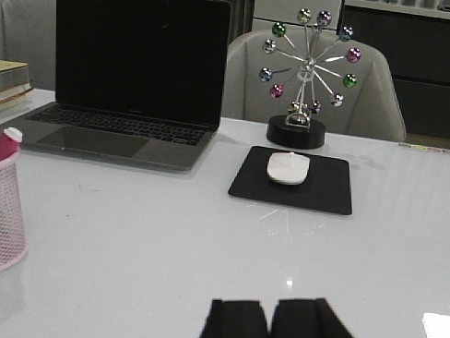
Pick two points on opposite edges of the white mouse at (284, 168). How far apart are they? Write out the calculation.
True span ≈ 5.8 cm
Edge pixels: (267, 168), (308, 168)
Span in the image = 308 - 267 = 41 px
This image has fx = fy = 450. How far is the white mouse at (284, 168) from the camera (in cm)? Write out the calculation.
Distance = focal length × true span / span in the image = 450 × 5.8 / 41 = 63.7 cm
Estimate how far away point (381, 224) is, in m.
0.571
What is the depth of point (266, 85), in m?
1.052
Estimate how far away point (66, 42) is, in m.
0.793
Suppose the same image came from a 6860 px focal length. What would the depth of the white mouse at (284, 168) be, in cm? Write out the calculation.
Distance = focal length × true span / span in the image = 6860 × 5.8 / 41 = 970.4 cm
